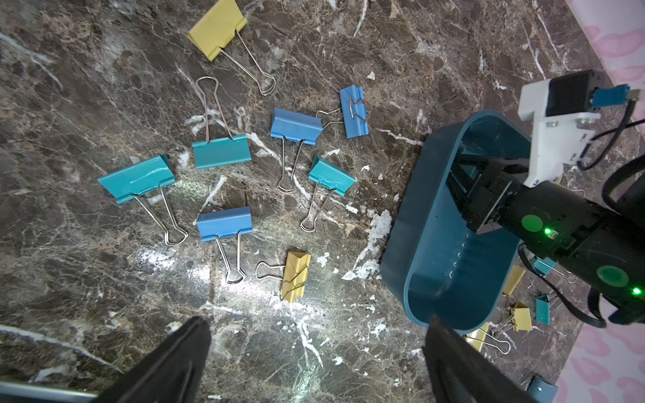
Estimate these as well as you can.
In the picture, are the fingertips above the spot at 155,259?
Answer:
No
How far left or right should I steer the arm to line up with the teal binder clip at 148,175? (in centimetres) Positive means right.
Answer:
-14.6
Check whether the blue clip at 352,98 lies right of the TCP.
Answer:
Yes
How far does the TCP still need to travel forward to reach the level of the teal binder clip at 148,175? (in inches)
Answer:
4.9
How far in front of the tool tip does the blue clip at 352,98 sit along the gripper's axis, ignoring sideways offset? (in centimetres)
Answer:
20.3
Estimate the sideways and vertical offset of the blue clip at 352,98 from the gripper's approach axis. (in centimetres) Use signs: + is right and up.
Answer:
4.1, 7.1
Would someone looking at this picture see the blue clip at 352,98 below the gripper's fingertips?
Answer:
No
